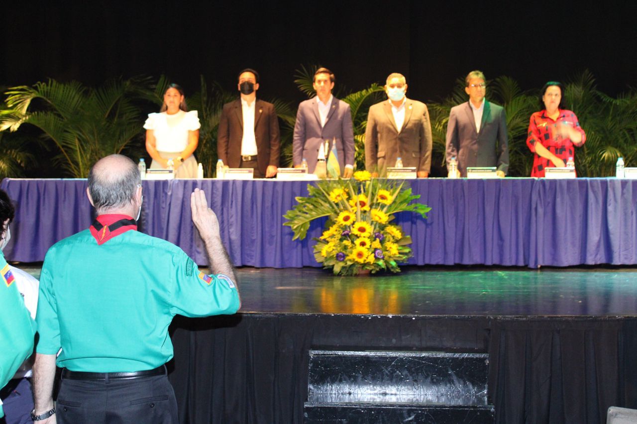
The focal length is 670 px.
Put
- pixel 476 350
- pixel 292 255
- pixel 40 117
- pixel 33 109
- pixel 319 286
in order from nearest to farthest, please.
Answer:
pixel 476 350 < pixel 319 286 < pixel 292 255 < pixel 40 117 < pixel 33 109

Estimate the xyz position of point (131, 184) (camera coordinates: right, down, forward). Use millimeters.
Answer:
(-484, -70, 1727)

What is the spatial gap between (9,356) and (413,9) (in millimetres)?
6824

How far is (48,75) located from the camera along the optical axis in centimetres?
784

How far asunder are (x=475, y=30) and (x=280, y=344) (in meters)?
5.55

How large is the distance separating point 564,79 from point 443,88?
4.46 ft

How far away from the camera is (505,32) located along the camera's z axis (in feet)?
24.5

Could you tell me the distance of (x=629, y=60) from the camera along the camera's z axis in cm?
747

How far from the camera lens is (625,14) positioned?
7.44 meters

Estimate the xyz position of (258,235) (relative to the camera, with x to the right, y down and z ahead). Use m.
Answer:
(-0.42, 0.16, 4.69)

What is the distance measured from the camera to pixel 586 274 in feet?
14.5

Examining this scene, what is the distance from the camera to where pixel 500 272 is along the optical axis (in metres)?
4.50

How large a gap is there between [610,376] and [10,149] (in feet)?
21.2

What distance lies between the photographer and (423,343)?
2922 millimetres

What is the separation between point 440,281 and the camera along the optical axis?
4090 millimetres

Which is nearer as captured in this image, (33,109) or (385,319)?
(385,319)

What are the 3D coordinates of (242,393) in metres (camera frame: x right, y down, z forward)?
(-0.34, 0.81, 2.97)

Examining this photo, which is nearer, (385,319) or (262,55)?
(385,319)

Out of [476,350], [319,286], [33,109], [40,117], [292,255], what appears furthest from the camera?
[33,109]

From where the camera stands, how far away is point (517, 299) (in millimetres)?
3369

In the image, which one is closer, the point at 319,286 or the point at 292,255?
the point at 319,286

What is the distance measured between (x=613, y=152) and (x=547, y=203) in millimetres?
2173

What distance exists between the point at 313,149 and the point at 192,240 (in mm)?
1294
